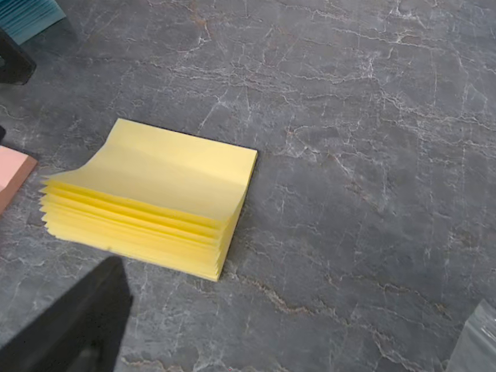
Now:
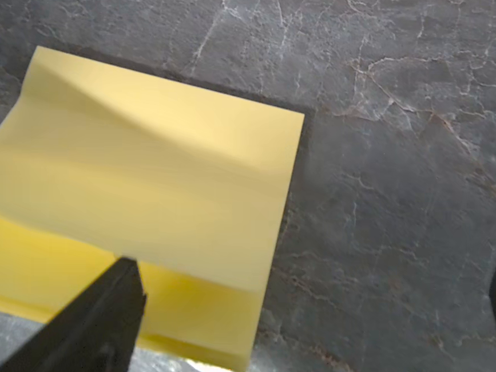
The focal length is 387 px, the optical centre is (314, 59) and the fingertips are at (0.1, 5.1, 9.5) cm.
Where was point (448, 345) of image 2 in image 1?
[334, 280]
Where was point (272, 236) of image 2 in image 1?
[236, 204]
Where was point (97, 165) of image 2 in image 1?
[142, 177]
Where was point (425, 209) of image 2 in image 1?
[323, 204]
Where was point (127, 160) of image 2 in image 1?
[159, 174]
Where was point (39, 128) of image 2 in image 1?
[115, 156]
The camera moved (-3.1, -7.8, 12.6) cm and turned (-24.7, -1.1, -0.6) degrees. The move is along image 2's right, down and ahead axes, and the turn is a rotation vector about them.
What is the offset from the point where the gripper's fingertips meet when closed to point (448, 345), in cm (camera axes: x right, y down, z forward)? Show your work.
Same point in image 1: (334, 280)
Lens distortion: small
Corrected for the turn = (334, 280) rotated by (24.7, 1.1, 0.6) degrees = (337, 93)
Shift in y = 93 - 345 = -252 px
Pixels from centre = 93 - 59 = 34 px
Depth = (focal length * move down - pixels from centre * move ahead) / shift = (387 * (-7.8) - 34 * 12.6) / (-252) = (-3018.6 - 428.4) / (-252) = -3447 / (-252) = 13.7 cm
Right of the camera ≈ 4.7 cm
Down from the camera ≈ 9.5 cm
From the fingertips = (right, down, depth) - fingertips = (4.7, 9.5, 13.7) - (0.1, 5.1, 9.5) = (4.6, 4.4, 4.2) cm
Between the fingers? no
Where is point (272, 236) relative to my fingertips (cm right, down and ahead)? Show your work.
Same point in image 1: (236, 204)
Lens distortion: small
Corrected for the turn = (236, 204) rotated by (24.7, 1.1, 0.6) degrees = (248, 30)
Shift in y = 30 - 236 = -206 px
Pixels from centre = 30 - 59 = -29 px
Depth = (focal length * move down - pixels from centre * move ahead) / shift = (387 * (-7.8) - (-29) * 12.6) / (-206) = (-3018.6 - (-365.4)) / (-206) = -2653.2 / (-206) = 12.9 cm
Right of the camera ≈ -1.4 cm
Down from the camera ≈ 5.5 cm
From the fingertips = (right, down, depth) - fingertips = (-1.4, 5.5, 12.9) - (0.1, 5.1, 9.5) = (-1.5, 0.4, 3.4) cm
Between the fingers? no
